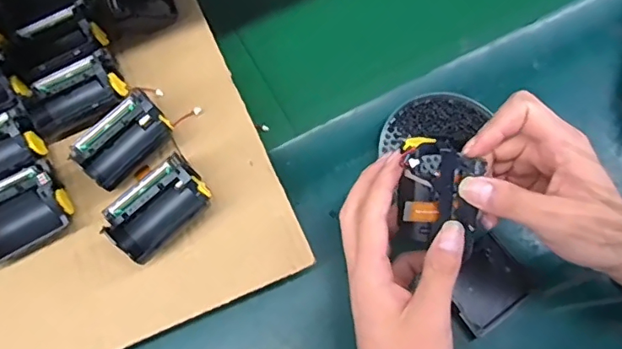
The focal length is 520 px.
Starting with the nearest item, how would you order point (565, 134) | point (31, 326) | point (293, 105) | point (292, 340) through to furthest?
1. point (565, 134)
2. point (31, 326)
3. point (292, 340)
4. point (293, 105)

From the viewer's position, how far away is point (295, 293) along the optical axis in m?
0.425

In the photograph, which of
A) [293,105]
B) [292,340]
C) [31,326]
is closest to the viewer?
[31,326]

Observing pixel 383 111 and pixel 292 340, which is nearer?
pixel 292 340

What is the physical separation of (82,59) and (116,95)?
0.049 m

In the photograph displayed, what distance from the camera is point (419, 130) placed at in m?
0.460

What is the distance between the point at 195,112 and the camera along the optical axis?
0.425 meters

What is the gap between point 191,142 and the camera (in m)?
0.421

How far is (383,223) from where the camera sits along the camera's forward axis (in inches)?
13.12

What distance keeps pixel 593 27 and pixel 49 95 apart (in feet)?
1.672

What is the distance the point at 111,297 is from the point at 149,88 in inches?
6.76

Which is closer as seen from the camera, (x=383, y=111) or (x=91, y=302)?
(x=91, y=302)

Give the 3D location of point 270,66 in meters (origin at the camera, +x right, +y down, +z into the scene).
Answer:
(-0.040, -0.107, 0.523)

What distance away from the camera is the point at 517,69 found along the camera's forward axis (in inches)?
19.42

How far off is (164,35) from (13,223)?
195mm

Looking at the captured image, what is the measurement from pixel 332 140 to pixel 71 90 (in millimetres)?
218

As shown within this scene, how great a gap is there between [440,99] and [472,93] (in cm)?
3.9

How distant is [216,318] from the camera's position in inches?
16.25

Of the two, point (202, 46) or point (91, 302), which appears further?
point (202, 46)

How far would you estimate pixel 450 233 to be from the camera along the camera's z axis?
32.6 cm

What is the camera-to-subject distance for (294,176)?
1.516ft

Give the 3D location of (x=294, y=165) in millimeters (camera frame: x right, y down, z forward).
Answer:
(-15, -8, 464)

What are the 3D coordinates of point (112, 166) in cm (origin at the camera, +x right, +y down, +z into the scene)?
(-15.3, -0.6, 41.0)
